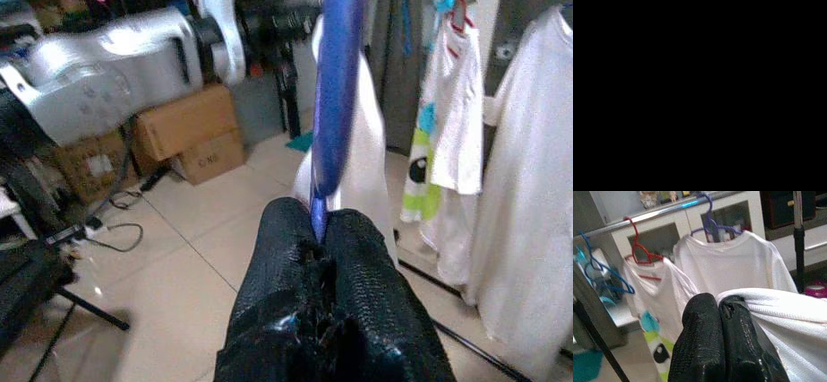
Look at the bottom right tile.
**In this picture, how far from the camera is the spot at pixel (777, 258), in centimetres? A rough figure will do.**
Its depth is about 51 centimetres.

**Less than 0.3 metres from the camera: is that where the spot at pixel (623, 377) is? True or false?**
false

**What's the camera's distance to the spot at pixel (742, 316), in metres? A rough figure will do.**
0.07 metres, roughly.

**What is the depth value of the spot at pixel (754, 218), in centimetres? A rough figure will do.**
99 centimetres, roughly.

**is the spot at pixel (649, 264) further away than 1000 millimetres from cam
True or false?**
false

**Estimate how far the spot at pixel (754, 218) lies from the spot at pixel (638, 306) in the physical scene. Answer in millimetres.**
About 667 millimetres apart.

